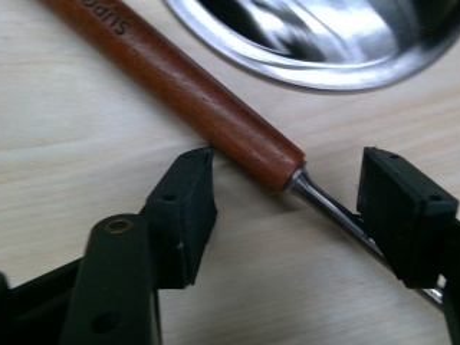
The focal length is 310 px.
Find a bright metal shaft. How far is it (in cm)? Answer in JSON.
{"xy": [328, 206], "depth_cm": 9.4}
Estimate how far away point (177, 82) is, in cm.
10.0
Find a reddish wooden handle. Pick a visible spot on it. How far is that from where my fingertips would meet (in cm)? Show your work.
Where the fingertips would meet: at (292, 193), depth ≈ 11.4 cm
Reddish wooden handle: at (193, 94), depth ≈ 10.0 cm
Ahead = object depth - fingertip depth = 10.0 - 11.4 = -1.4 cm
Right of the fingertips ≈ -3.3 cm
Down from the fingertips ≈ -3.3 cm
Distance = sqrt(ahead^2 + right^2 + down^2) = sqrt((-1.4)^2 + (-3.3)^2 + (-3.3)^2) = 4.9 cm
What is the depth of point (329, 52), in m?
0.119
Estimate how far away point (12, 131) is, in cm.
10.5
